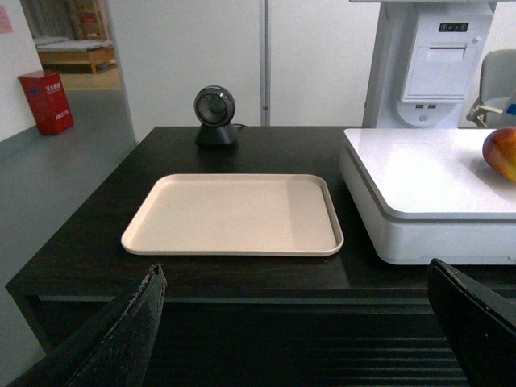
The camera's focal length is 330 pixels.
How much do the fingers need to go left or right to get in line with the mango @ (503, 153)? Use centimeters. Something like 28.9 cm right.
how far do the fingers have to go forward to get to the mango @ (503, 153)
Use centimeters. 29.8 cm along the approach axis.
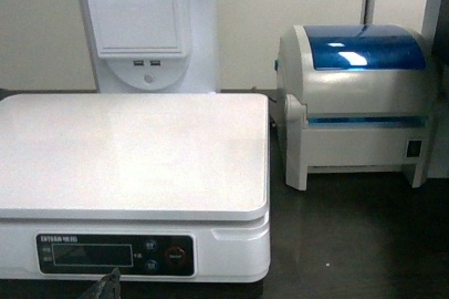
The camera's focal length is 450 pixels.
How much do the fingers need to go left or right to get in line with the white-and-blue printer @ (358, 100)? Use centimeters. Something like 9.9 cm right.
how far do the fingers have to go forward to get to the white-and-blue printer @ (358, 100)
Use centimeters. 39.7 cm along the approach axis.
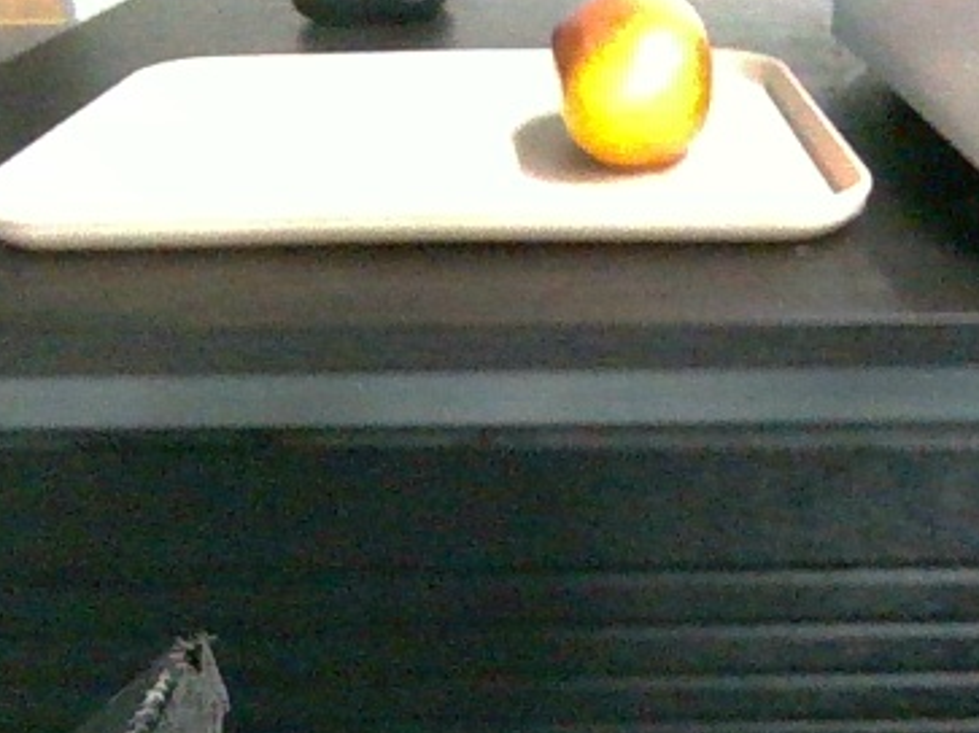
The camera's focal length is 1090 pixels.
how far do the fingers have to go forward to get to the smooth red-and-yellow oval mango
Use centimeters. 32.4 cm along the approach axis.
